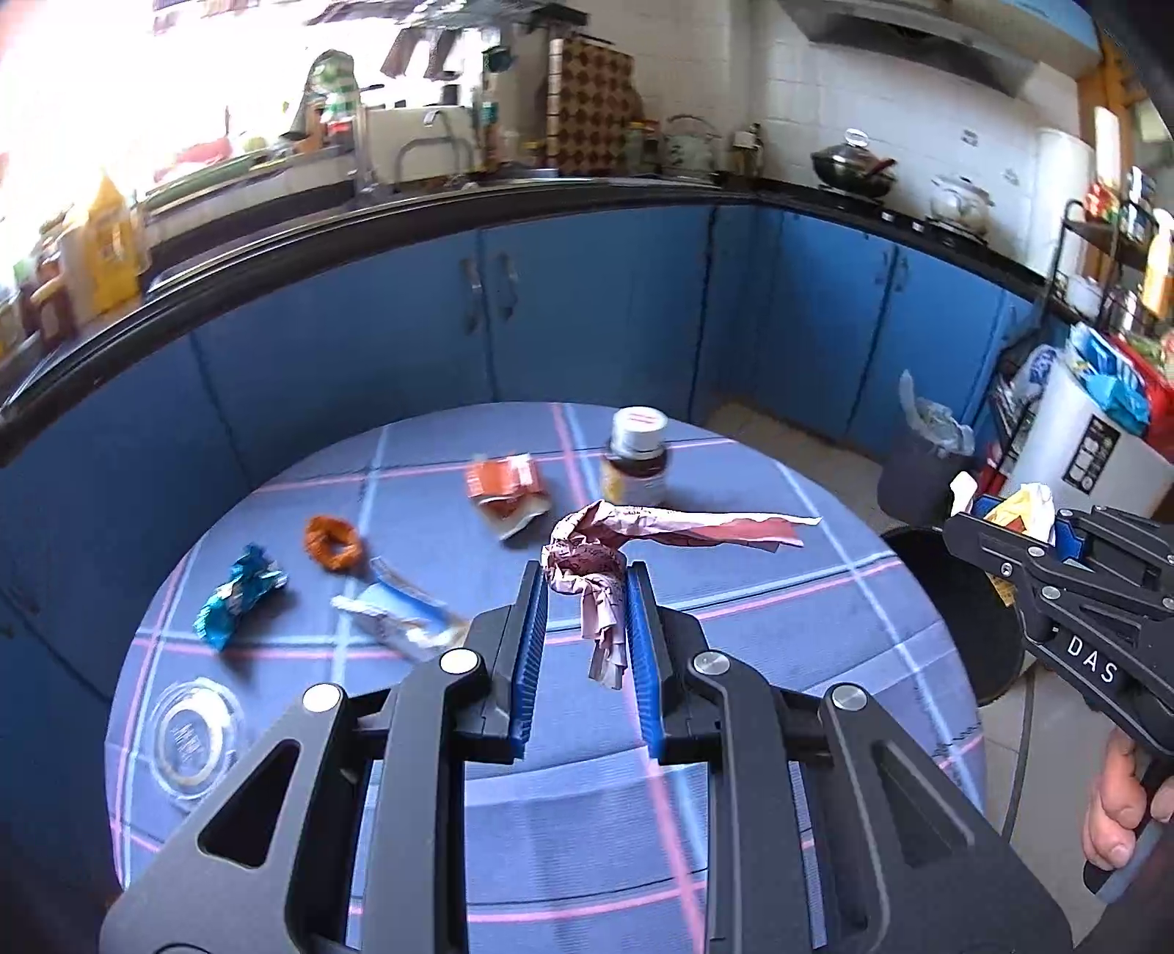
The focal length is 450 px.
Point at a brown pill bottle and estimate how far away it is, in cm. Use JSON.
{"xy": [633, 465], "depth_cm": 28.6}
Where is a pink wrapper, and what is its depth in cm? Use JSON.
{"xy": [585, 561], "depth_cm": 11.0}
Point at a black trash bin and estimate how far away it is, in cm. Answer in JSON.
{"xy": [939, 577], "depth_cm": 39.6}
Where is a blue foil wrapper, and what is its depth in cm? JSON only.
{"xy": [254, 574], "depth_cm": 23.1}
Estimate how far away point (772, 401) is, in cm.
151.1
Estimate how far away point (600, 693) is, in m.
0.21
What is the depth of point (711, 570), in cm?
27.4
